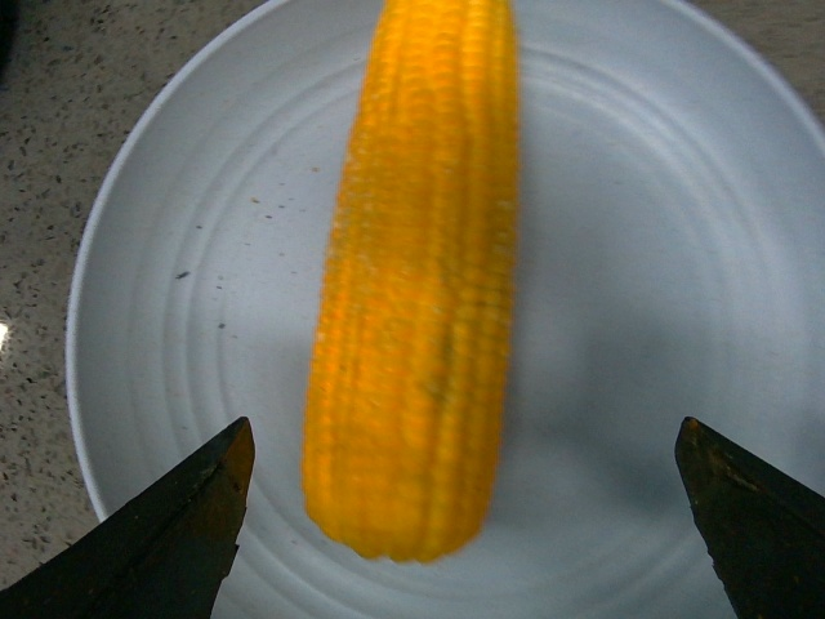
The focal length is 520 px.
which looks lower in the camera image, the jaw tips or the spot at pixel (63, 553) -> the spot at pixel (63, 553)
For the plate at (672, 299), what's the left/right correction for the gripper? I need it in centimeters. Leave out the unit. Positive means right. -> 7.3
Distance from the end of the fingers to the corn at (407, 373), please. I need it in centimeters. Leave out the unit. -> 2.1
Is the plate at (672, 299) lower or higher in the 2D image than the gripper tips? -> higher
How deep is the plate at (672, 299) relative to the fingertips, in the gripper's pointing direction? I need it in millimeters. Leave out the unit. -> 65
